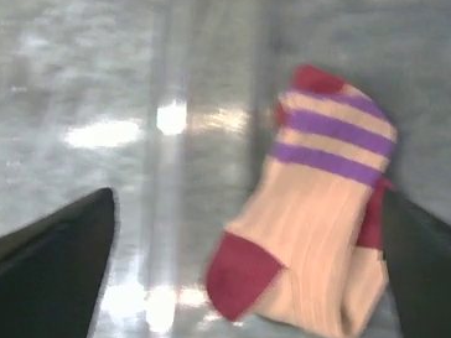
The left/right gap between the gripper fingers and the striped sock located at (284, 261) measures 1.8 centimetres to the right.
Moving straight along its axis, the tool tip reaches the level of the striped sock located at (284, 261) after 5.0 centimetres.
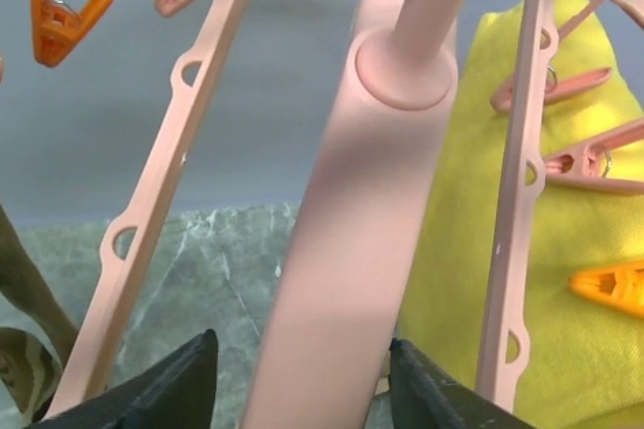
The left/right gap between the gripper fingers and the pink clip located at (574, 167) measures 12.5 centimetres to the right.
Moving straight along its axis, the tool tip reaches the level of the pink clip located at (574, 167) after 12.7 centimetres.
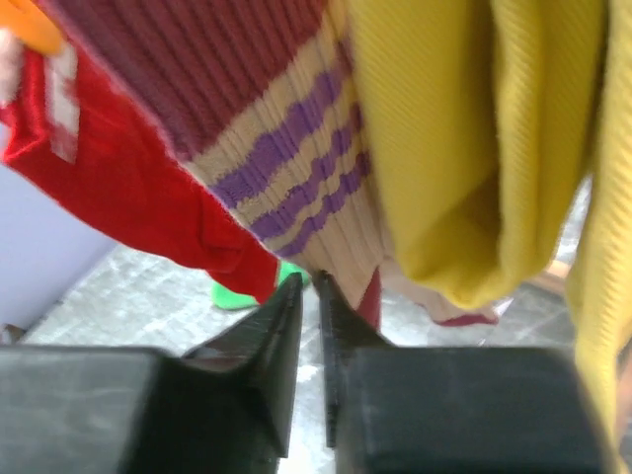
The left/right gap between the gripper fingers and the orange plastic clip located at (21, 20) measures 9.9 centimetres to the left.
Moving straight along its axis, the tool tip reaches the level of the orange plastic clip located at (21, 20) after 5.9 centimetres.
